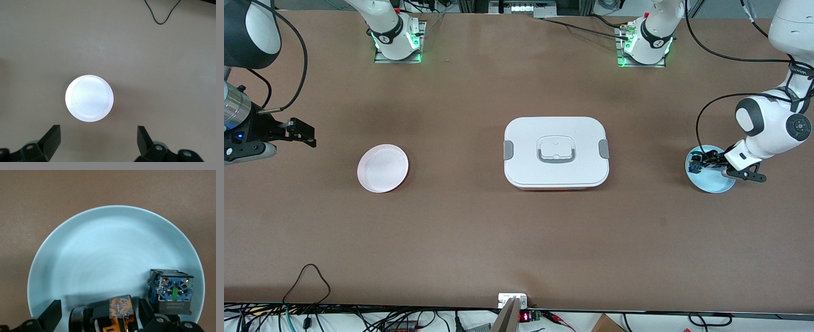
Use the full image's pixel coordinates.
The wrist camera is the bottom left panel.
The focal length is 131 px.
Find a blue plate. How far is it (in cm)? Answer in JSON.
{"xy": [100, 237], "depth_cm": 14.5}
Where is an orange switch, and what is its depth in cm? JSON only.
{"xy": [118, 311], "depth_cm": 12.6}
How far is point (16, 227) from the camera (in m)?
0.145
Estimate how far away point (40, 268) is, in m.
0.137
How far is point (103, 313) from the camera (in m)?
0.127
